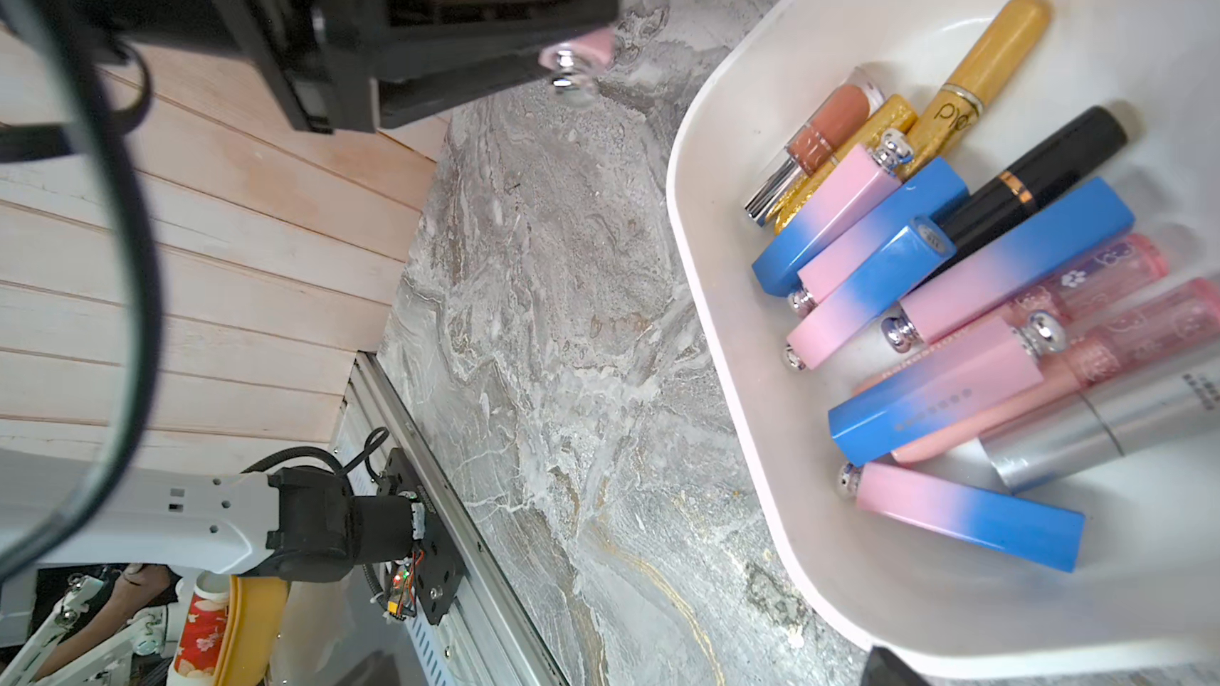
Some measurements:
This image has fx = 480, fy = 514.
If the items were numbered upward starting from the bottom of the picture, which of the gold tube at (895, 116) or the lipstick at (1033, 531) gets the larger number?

The gold tube.

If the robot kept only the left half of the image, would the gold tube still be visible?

No.

